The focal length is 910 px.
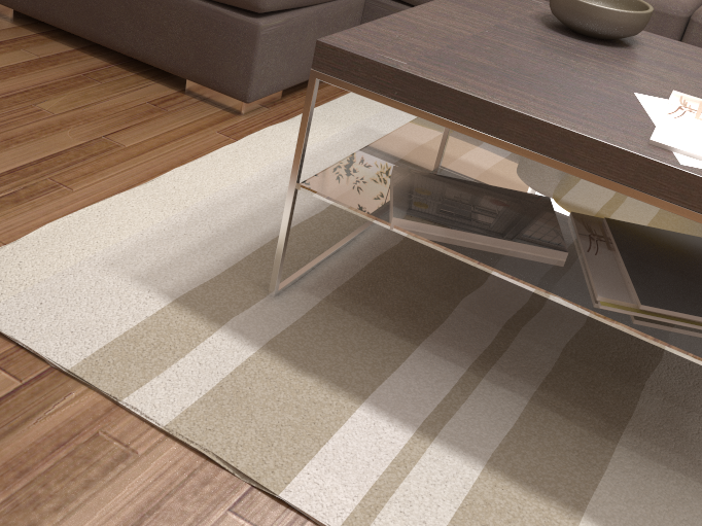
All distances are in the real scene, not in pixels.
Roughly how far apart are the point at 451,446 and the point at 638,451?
37 centimetres

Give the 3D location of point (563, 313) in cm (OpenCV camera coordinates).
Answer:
(48, 11, 209)

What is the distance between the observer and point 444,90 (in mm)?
1549

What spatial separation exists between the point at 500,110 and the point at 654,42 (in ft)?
2.52

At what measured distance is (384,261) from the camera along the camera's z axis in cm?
212

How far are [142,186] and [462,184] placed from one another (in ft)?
2.62

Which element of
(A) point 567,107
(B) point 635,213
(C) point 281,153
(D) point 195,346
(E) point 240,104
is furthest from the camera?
(E) point 240,104

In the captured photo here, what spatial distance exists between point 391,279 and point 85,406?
797mm

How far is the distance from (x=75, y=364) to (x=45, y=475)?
0.26 metres

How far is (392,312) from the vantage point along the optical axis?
195 cm

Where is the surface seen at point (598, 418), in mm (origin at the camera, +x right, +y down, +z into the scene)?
(469, 295, 1774)

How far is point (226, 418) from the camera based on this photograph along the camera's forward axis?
5.07ft

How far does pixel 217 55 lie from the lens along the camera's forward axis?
265 cm

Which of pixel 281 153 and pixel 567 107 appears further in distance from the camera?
pixel 281 153

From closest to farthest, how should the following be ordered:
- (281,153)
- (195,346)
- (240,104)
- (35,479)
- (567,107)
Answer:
(35,479) < (567,107) < (195,346) < (281,153) < (240,104)

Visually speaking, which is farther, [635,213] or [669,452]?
[635,213]

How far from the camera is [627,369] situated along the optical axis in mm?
1940

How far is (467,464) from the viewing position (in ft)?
5.17

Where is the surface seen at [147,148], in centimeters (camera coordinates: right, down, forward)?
(-54, -30, 240)

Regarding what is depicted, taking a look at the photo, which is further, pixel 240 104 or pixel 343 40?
pixel 240 104

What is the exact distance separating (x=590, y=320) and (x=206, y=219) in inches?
35.5

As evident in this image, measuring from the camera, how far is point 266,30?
102 inches

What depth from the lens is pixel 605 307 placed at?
1.60 m
